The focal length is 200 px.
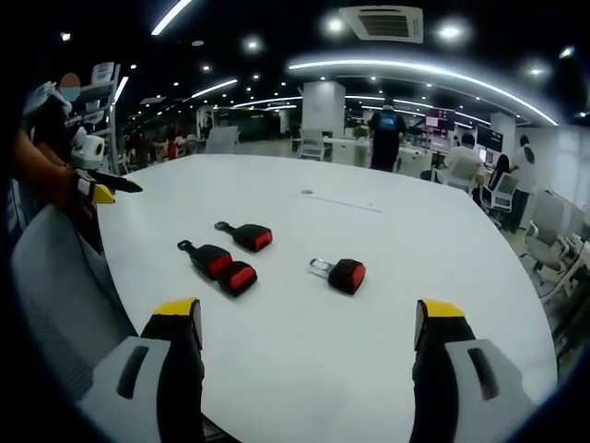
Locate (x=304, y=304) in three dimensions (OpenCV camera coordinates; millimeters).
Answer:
(6, 116, 251)

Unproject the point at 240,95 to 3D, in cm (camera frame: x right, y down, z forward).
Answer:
(-201.0, -411.5, 533.4)

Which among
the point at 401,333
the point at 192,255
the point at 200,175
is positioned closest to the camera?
the point at 401,333

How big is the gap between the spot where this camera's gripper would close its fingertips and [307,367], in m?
0.104

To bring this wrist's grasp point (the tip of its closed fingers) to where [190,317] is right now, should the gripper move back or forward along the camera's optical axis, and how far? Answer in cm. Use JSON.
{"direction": "back", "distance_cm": 5.2}

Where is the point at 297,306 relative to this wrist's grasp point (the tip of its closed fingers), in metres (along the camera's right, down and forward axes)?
(-0.009, 0.057, 0.121)

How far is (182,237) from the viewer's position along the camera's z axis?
38.9cm

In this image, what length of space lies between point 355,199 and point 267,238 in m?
0.380

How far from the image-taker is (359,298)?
0.847ft

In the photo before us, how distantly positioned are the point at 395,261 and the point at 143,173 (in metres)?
1.785

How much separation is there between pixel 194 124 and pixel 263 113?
2.261m

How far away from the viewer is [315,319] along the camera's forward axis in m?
0.226

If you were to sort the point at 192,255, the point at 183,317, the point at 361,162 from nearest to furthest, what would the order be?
the point at 183,317 → the point at 192,255 → the point at 361,162

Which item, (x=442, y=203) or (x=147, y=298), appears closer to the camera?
(x=147, y=298)

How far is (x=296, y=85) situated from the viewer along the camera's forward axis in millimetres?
4915

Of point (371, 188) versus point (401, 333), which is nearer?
point (401, 333)

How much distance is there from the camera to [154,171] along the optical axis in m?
1.215

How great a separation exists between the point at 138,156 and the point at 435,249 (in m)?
5.615

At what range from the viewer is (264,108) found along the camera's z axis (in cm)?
558.4

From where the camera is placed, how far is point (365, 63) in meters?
3.252

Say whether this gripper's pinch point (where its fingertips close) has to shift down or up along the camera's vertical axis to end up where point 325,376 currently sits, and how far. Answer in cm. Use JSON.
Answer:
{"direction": "down", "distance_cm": 10.1}

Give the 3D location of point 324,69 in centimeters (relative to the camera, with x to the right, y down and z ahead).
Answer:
(62.8, -387.5, 394.9)

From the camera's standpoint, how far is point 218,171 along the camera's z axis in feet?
3.344

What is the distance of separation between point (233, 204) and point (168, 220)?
21.0cm

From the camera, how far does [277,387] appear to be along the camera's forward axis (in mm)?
141

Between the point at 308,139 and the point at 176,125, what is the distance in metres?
4.498

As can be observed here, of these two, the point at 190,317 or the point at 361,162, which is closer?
the point at 190,317
